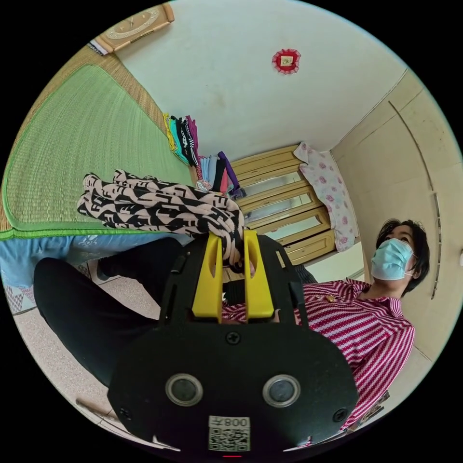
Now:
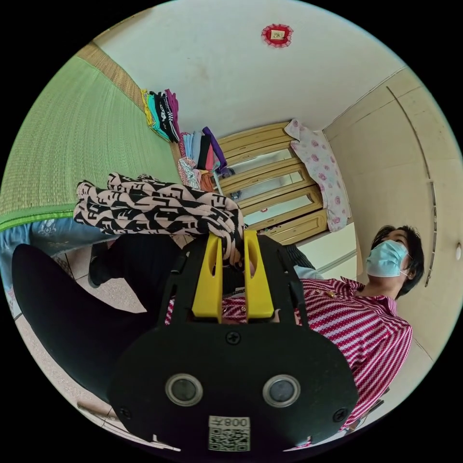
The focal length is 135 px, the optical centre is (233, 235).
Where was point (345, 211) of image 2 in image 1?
[352, 230]
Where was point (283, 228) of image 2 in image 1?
[292, 249]
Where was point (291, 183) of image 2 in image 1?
[300, 205]
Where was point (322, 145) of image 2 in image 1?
[329, 166]
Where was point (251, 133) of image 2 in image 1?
[263, 157]
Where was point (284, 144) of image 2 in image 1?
[293, 167]
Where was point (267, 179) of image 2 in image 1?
[278, 201]
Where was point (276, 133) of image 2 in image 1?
[286, 157]
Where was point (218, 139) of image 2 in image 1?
[232, 162]
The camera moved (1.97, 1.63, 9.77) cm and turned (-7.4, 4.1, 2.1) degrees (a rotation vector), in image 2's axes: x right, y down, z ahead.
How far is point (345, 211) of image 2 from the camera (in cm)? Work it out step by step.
Same point in image 1: (352, 230)
Lens distortion: too large to triangulate
Depth by eye ≈ 170.7 cm
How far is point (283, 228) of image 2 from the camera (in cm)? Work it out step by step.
Same point in image 1: (292, 249)
Lens distortion: small
Corrected for the turn = (292, 249) rotated by (7.4, -4.1, -2.1) degrees = (281, 229)
Disparity in x = 281 - 283 = -2 px, too small to triangulate
Depth by eye ≈ 186.2 cm
